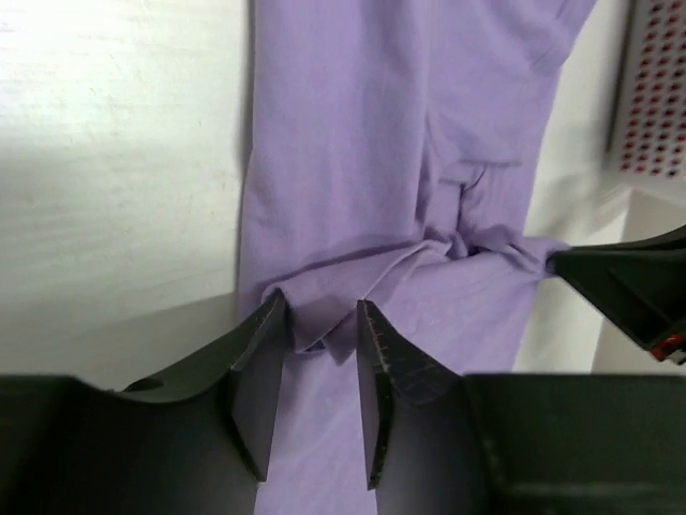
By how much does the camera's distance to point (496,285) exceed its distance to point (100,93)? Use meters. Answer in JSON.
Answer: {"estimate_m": 0.154}
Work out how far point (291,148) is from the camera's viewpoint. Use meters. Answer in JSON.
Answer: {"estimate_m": 0.155}
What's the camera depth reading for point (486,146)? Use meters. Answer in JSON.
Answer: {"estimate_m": 0.240}
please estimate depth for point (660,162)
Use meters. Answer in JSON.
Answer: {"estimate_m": 0.385}
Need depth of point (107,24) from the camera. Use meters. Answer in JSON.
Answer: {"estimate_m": 0.112}
